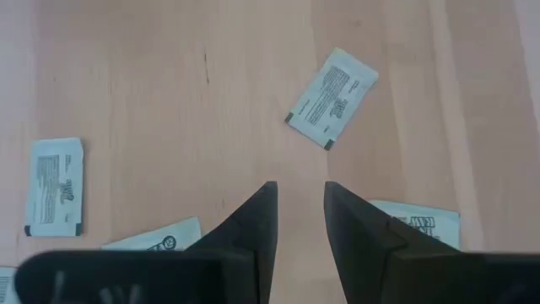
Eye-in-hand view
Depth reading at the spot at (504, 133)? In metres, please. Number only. 0.183
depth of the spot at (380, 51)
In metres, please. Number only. 0.187
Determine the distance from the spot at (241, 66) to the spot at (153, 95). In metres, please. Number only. 0.062
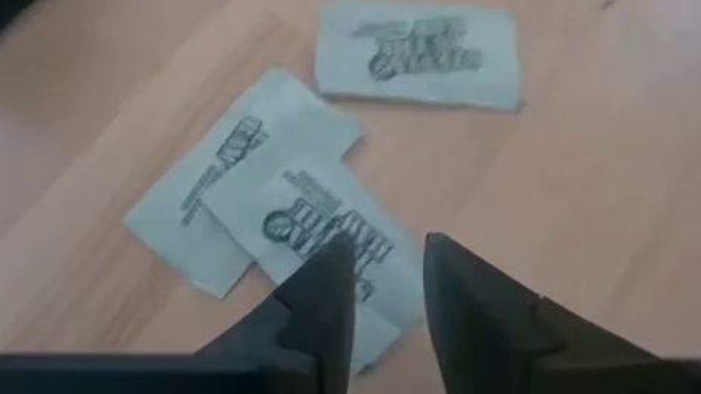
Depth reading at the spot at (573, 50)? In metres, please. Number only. 0.156
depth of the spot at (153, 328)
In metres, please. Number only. 0.125
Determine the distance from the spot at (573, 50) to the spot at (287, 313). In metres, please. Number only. 0.133
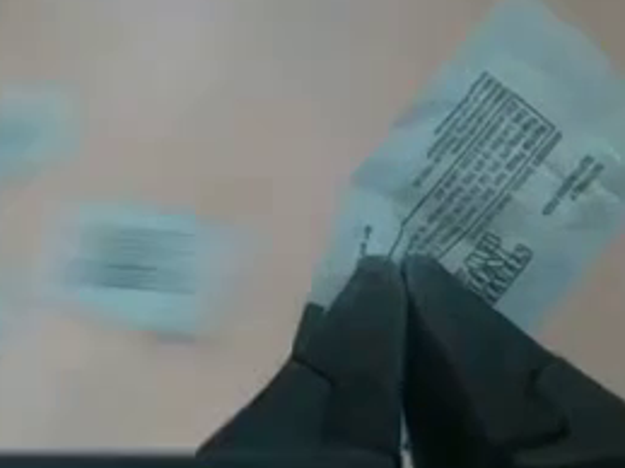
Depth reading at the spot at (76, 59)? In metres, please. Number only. 0.294
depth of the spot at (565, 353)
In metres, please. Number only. 0.172
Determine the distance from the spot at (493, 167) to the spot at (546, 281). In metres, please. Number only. 0.018
